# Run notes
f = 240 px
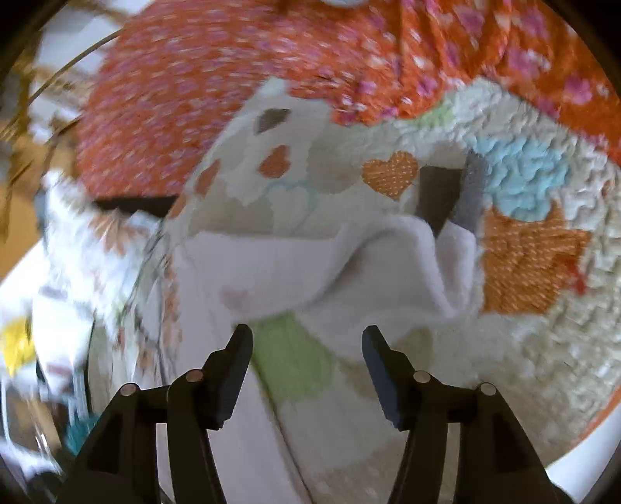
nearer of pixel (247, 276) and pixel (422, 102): Pixel (422, 102)
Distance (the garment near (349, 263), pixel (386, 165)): 0.111 m
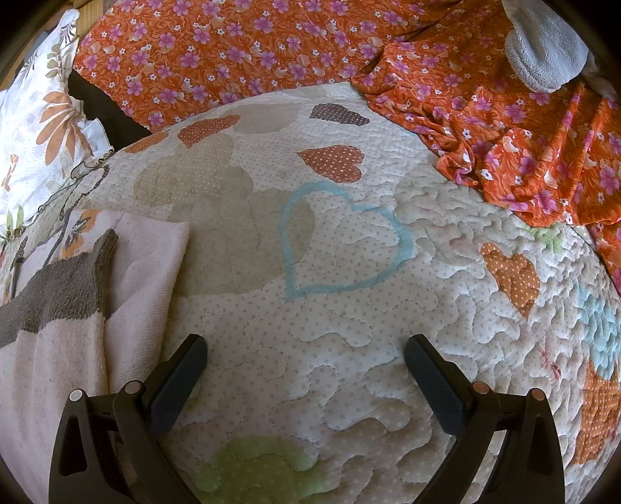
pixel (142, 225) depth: 0.152 m
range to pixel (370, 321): 0.114 m
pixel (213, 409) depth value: 0.088 m
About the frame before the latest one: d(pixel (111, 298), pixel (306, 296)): 0.624 m
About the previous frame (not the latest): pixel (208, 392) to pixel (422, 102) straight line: 0.304 m
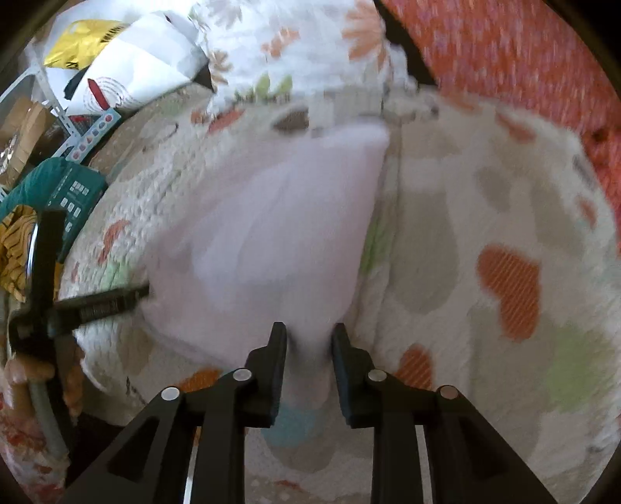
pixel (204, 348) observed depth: 0.175 m
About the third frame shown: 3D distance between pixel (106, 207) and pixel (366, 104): 0.531 m
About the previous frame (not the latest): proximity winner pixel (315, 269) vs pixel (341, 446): Pixel (341, 446)
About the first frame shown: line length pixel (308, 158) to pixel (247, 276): 0.171 m
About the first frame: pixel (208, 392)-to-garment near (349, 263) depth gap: 0.142 m
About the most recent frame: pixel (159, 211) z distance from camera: 0.308 m
